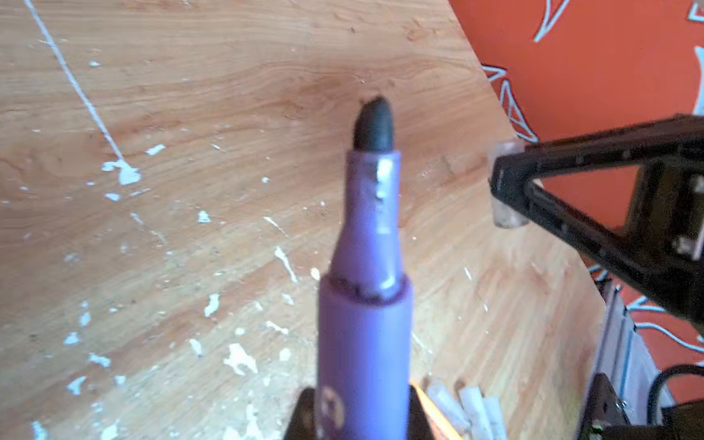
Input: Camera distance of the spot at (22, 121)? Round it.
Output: 18cm
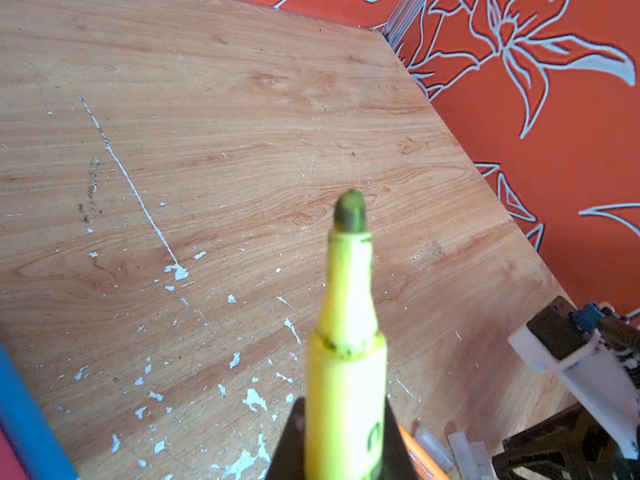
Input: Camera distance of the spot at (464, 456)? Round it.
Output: 30cm
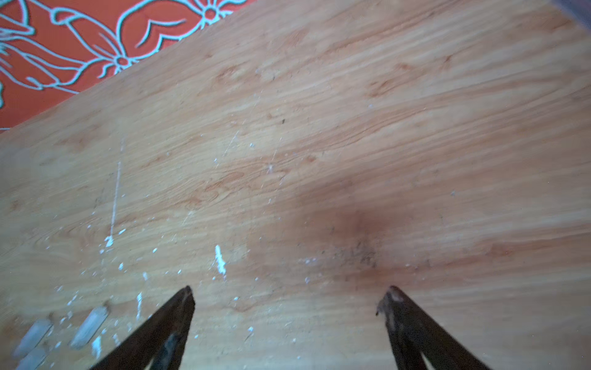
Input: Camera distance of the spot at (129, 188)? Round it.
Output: 30cm
